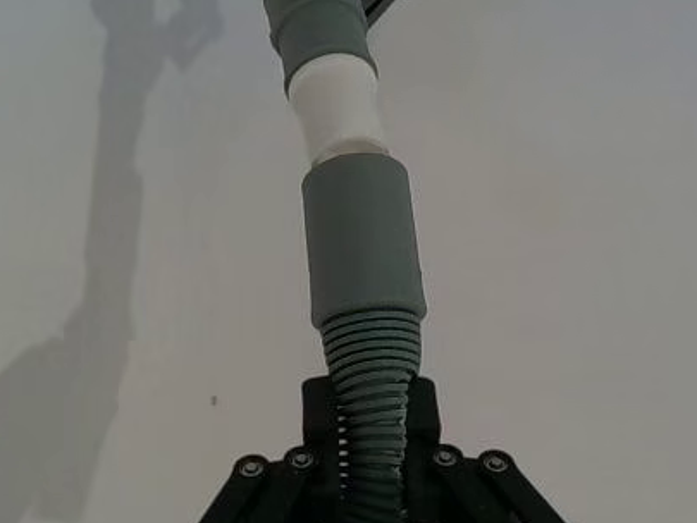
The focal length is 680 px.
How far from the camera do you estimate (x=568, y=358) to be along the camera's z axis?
45.8 centimetres

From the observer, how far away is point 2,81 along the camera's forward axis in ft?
0.72

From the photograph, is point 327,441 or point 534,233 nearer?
point 327,441

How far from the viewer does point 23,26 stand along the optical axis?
225mm

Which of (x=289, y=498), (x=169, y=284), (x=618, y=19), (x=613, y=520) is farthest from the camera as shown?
(x=618, y=19)

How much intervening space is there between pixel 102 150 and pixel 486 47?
1.174 feet

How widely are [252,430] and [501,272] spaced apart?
24.4 centimetres

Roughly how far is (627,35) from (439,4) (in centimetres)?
15.7

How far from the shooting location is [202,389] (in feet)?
0.92

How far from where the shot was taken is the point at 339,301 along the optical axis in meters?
0.16

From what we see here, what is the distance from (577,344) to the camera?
461 mm

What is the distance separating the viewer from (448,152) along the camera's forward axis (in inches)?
19.76

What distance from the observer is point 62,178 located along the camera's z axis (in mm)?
235

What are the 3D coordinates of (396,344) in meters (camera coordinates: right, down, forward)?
(0.011, 0.020, 0.159)

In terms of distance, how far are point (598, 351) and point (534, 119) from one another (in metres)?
0.18

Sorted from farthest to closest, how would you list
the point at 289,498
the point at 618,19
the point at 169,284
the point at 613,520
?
the point at 618,19 → the point at 613,520 → the point at 169,284 → the point at 289,498

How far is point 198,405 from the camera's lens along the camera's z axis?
10.92 inches

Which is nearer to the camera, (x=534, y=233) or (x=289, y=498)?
(x=289, y=498)

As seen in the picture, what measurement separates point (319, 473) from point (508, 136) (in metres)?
0.41

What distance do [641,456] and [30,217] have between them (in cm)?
37.8

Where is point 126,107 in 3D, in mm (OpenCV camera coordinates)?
(-84, -58, 261)

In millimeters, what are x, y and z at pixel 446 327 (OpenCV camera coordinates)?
(68, 46, 469)

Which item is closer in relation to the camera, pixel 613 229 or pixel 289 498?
pixel 289 498
